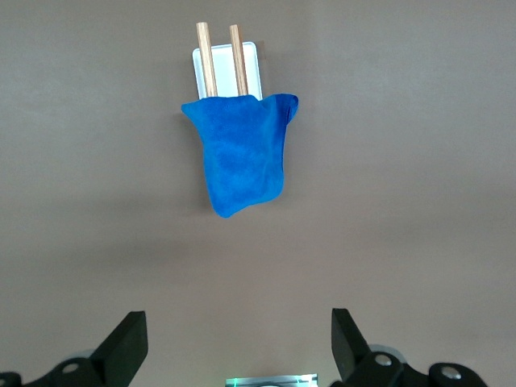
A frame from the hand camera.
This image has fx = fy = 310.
Need depth of the towel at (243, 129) from the camera. Give it in centimeters.
Answer:
42.0 cm.
Looking through the gripper camera, what's the vertical distance between the gripper's aim line and the towel (centimeters)?
Answer:
Up by 13.0 cm.
